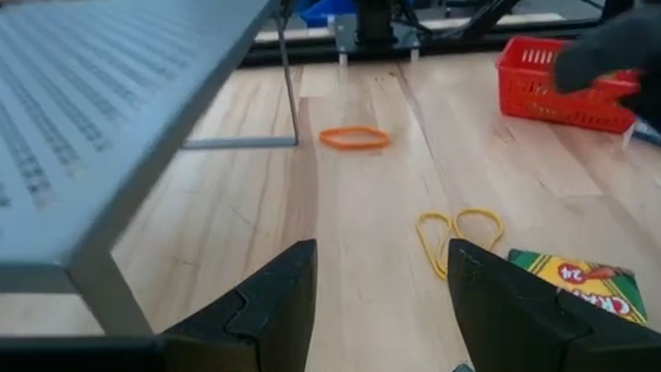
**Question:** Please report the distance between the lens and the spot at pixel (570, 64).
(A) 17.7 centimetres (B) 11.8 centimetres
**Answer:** A

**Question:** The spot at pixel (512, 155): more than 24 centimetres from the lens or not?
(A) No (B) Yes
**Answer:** B

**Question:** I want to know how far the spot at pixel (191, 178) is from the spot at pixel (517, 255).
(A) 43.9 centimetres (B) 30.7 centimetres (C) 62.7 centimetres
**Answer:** B

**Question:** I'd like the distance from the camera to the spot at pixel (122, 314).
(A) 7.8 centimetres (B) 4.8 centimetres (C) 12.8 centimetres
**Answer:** C

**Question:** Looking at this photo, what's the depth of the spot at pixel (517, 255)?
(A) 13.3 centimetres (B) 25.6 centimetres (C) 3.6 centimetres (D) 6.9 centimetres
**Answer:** B

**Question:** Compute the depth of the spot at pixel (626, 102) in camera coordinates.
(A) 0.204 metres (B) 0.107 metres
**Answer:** A

